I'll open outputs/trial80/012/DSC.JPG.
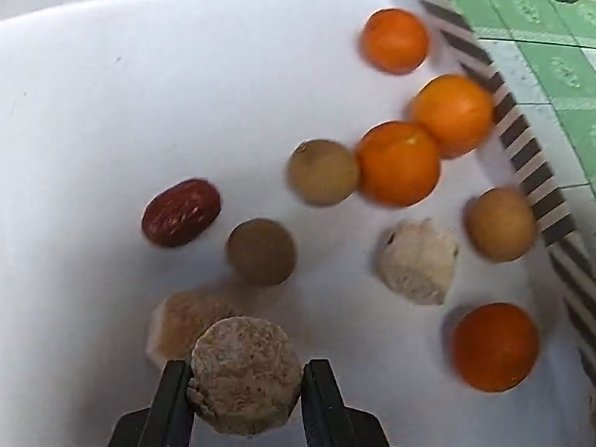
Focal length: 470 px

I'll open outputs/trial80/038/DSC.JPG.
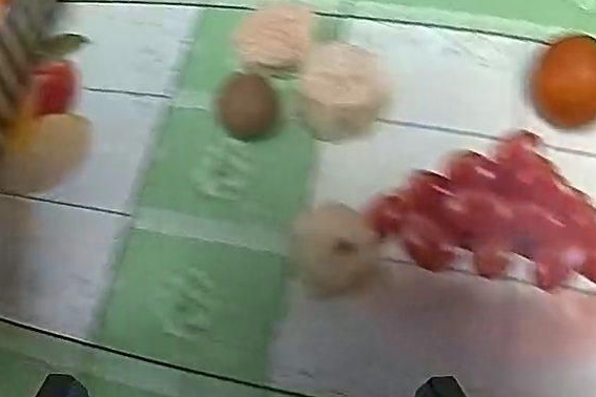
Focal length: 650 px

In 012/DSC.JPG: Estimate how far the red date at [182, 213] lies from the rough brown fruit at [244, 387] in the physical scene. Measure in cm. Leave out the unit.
6.5
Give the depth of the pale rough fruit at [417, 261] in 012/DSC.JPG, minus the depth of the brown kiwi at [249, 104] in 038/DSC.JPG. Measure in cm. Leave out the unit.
-6.5
